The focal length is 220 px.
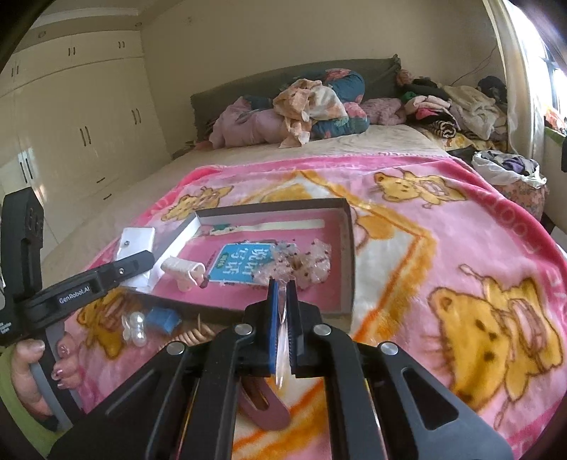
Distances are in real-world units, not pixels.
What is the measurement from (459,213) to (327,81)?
1.202 meters

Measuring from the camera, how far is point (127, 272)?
147 mm

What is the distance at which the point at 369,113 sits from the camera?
1.294 meters

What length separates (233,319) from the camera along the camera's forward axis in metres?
0.207

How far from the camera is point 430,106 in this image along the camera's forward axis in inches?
40.02

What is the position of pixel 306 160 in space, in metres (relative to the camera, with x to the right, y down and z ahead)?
(0.081, -0.234, 0.673)

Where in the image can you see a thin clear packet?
[282, 339]

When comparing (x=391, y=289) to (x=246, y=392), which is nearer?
(x=246, y=392)

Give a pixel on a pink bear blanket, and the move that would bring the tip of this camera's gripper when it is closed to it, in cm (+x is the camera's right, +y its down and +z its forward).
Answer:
(460, 247), offset (25.7, -1.4, 10.5)

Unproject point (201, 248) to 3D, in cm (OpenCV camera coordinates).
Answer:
(-14.2, 2.8, 36.7)

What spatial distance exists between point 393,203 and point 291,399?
362 millimetres

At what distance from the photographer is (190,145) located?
243.7cm

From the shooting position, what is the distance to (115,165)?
1853mm

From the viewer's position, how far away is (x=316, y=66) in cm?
155.5

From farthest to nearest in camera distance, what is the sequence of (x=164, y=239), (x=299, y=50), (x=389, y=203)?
(x=299, y=50)
(x=164, y=239)
(x=389, y=203)

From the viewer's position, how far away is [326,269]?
23.2cm

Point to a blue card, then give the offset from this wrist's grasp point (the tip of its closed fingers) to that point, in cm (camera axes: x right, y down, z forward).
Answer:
(241, 264), offset (-5.9, 0.9, 17.9)

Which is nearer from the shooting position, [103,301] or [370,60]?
[103,301]

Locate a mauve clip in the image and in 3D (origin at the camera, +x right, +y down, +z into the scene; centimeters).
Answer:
(264,406), at (-1.4, 14.5, 13.7)

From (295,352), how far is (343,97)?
1.343m

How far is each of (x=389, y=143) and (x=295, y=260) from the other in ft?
2.794
